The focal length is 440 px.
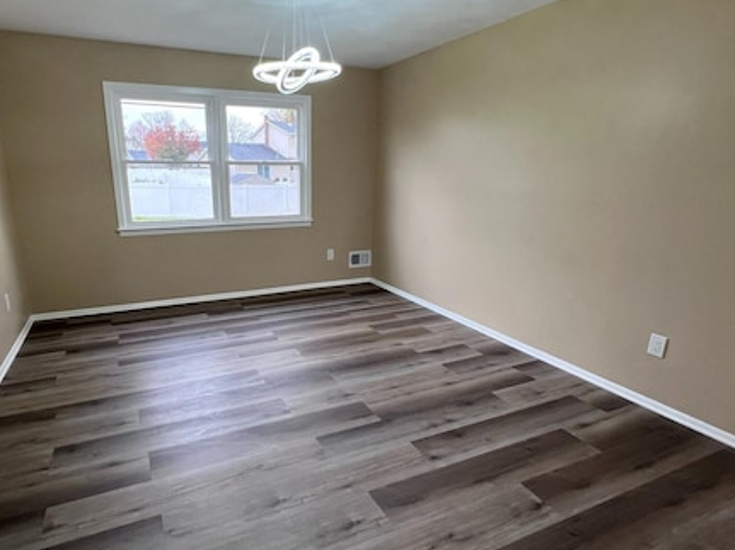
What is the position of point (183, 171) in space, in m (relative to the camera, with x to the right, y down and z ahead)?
(-1.77, -0.99, 4.04)

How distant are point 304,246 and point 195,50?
2.13 meters

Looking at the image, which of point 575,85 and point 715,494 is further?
point 575,85

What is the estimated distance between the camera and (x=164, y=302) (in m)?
4.18

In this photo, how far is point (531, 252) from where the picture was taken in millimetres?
3384

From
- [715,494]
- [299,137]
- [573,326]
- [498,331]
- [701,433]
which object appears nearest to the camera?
[715,494]

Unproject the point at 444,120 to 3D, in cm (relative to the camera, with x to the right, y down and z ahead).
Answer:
(65, -137, 402)

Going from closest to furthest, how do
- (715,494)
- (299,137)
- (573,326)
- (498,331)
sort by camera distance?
(715,494)
(573,326)
(498,331)
(299,137)

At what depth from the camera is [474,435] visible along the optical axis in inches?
93.0

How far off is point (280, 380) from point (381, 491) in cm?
113

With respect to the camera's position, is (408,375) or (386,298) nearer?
(408,375)

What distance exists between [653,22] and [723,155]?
2.65 ft

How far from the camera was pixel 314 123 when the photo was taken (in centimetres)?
458

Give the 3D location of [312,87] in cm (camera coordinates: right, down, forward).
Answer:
(-58, -191, 447)

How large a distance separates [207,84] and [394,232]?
238 cm

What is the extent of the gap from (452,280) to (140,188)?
3.02 m

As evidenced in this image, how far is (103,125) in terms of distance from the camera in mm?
3599

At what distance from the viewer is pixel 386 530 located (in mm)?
1699

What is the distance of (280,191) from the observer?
4595 mm

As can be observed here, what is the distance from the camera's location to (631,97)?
8.78 ft

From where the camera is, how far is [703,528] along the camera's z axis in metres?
1.85

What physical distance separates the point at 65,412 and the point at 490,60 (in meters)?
3.76

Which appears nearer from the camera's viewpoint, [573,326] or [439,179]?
[573,326]
